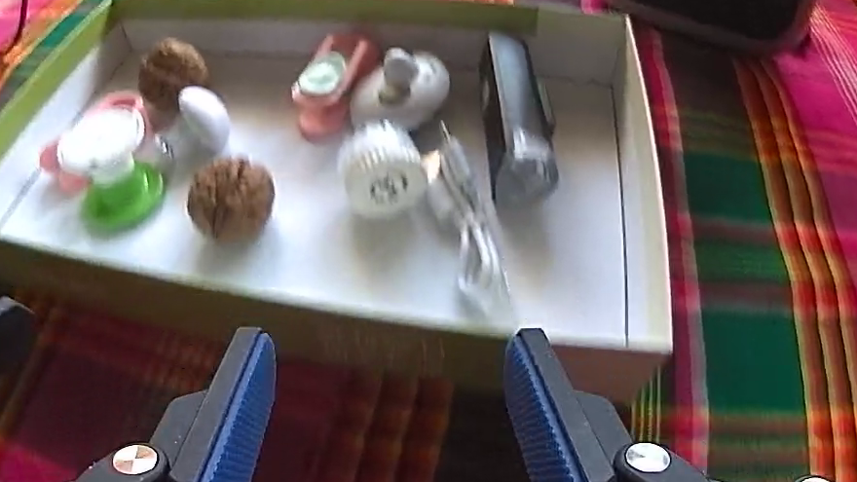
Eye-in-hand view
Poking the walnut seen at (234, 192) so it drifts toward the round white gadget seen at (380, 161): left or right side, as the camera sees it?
left
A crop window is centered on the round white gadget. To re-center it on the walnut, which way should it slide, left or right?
left
